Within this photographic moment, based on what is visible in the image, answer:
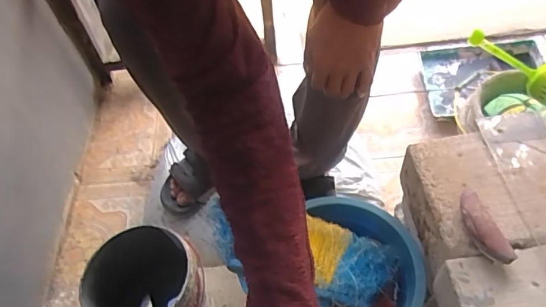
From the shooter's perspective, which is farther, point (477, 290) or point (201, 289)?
point (201, 289)

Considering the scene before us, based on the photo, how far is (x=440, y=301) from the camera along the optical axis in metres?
0.59

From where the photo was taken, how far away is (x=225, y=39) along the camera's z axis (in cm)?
34.6

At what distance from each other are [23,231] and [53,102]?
342 millimetres

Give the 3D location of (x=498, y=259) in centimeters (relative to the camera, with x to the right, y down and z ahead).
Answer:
(29.3, 13.7, 53.7)

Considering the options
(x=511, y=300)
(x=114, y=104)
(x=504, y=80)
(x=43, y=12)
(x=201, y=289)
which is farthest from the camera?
(x=114, y=104)

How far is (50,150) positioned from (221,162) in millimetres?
884

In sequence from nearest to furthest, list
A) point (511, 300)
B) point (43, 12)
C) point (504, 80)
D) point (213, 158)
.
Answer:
point (213, 158) < point (511, 300) < point (504, 80) < point (43, 12)

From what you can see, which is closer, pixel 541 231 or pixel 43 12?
pixel 541 231

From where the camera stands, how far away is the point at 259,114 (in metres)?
0.37

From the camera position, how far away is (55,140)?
1.12 m

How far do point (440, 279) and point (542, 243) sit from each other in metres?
0.14

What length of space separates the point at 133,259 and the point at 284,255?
0.76 metres

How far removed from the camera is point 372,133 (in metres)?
1.20

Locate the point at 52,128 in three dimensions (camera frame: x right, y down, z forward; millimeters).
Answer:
(-539, -61, 1110)

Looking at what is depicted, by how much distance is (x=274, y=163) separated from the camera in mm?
355

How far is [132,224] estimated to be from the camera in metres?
1.10

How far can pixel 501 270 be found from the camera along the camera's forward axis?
1.753 ft

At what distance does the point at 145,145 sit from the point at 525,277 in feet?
3.31

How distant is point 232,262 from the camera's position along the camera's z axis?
61.3 cm

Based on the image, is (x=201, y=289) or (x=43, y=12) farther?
(x=43, y=12)

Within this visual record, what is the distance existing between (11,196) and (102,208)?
0.800 feet

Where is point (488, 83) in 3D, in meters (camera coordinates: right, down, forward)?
(0.495, -0.162, 0.962)
